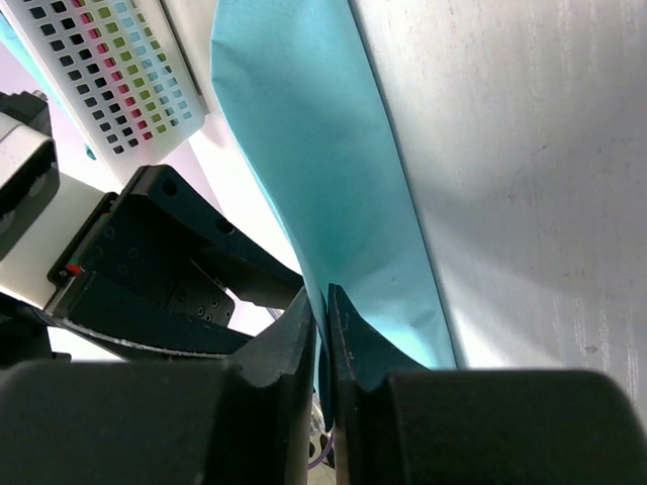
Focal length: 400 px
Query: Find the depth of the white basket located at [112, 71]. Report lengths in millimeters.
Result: Around 313 millimeters.
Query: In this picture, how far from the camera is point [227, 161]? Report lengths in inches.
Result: Around 17.0 inches.
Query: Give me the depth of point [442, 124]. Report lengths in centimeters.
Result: Around 11.1 centimeters.
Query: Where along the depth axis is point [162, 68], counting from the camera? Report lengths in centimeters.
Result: Around 34.0 centimeters.
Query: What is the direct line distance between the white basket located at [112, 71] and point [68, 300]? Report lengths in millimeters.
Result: Around 233 millimeters.
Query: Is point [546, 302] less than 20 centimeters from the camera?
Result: Yes.
